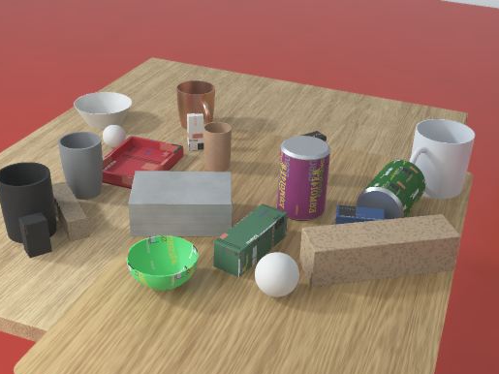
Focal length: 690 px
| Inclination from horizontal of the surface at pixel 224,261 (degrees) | 90 |
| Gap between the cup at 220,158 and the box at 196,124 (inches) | 2 |
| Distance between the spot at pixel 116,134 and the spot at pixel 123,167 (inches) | 3 |
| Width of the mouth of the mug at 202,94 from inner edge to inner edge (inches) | 3 |
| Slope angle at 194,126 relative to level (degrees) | 90 |
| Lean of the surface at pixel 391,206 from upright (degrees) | 1 |
